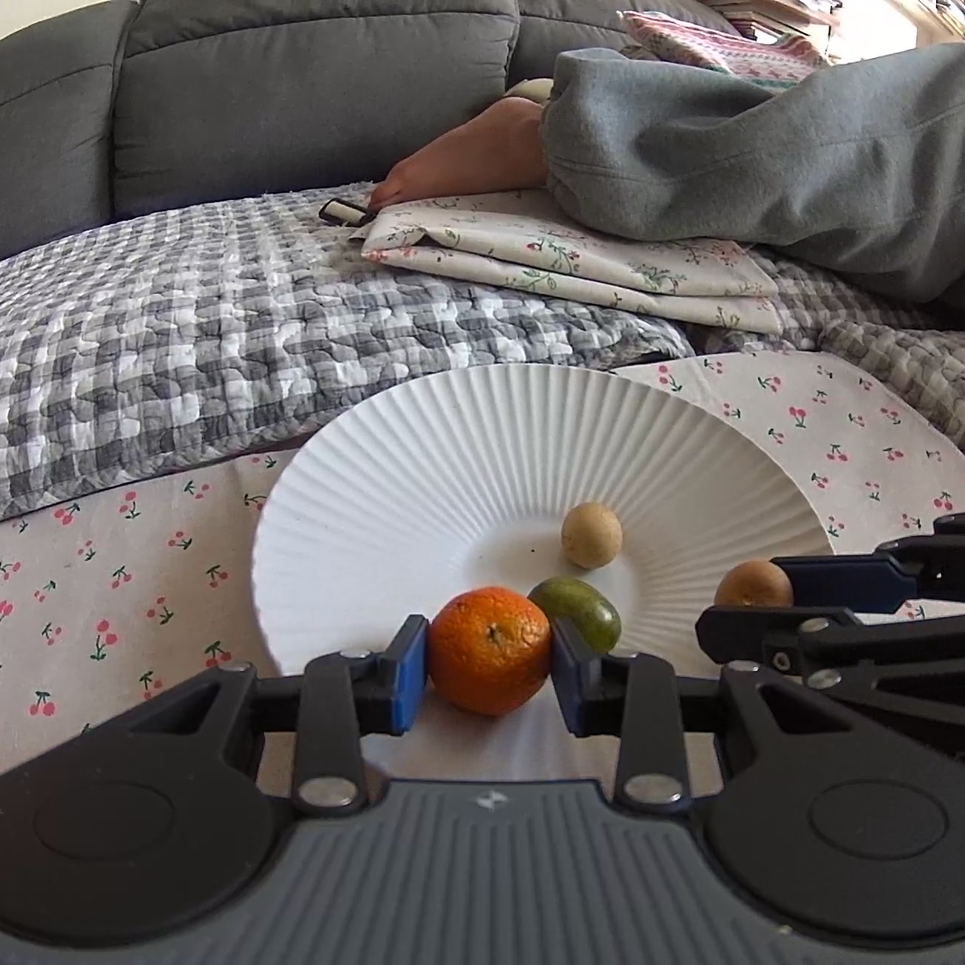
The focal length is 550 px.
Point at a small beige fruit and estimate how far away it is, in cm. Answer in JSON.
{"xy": [590, 534], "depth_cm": 21.5}
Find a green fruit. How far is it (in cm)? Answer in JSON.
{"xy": [561, 597], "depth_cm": 18.5}
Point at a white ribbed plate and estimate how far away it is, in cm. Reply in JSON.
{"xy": [442, 487], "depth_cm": 23.9}
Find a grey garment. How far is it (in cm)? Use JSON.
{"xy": [903, 172], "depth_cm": 34.1}
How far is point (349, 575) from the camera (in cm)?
19.3
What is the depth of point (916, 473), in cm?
26.8
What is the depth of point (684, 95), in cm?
37.2
